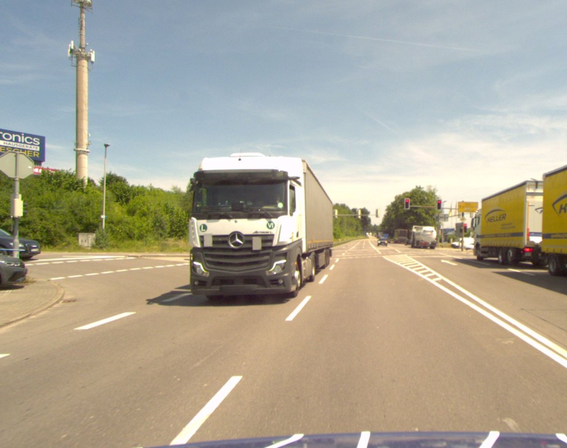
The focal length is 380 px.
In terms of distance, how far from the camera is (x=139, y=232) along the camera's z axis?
3940 centimetres

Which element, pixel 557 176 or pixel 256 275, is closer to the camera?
pixel 256 275

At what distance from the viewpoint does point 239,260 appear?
9.37 m

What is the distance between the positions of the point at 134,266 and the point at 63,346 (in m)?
14.6

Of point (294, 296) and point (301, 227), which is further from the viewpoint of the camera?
point (301, 227)

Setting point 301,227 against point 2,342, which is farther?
point 301,227

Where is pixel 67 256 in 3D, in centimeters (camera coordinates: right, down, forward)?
(-1241, 204, 2615)

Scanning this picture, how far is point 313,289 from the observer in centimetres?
1269

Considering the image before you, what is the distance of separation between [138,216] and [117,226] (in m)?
6.46

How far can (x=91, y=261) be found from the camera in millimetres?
23057

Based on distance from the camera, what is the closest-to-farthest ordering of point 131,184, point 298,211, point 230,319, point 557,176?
point 230,319, point 298,211, point 557,176, point 131,184

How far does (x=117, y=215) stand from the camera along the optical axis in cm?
3785

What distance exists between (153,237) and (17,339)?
33432 millimetres

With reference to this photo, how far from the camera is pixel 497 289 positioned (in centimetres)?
1024

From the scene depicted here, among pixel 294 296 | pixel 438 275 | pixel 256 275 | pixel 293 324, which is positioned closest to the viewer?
pixel 293 324

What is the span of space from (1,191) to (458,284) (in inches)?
1425

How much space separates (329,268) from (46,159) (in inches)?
1825

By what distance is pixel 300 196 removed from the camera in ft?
36.9

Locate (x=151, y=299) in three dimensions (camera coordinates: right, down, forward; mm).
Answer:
(-3696, 2245, 12192)

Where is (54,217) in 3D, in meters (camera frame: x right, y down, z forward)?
(-16.47, -0.36, 33.10)

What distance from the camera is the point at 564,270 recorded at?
11623mm

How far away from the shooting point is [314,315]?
27.6 ft

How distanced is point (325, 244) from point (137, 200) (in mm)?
32733
